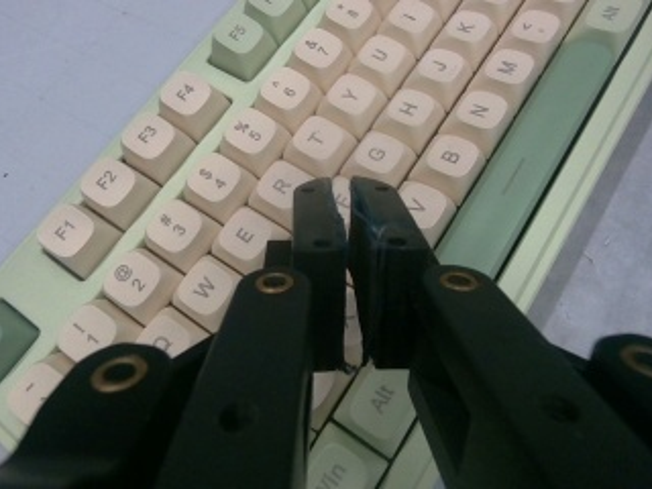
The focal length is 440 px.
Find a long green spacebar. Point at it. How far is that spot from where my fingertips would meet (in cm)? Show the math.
Where the fingertips would meet: at (337, 225), depth ≈ 10.8 cm
Long green spacebar: at (481, 237), depth ≈ 12.1 cm
Ahead = object depth - fingertip depth = 12.1 - 10.8 = 1.3 cm
Right of the fingertips ≈ 4.0 cm
Down from the fingertips ≈ 0.3 cm
Distance = √(ahead² + right² + down²) = √(1.3² + 4.0² + 0.3²) = 4.2 cm
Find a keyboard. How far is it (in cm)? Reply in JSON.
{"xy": [459, 98], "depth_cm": 14.2}
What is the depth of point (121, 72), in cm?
20.8
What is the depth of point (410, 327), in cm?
8.5
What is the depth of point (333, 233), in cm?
8.7
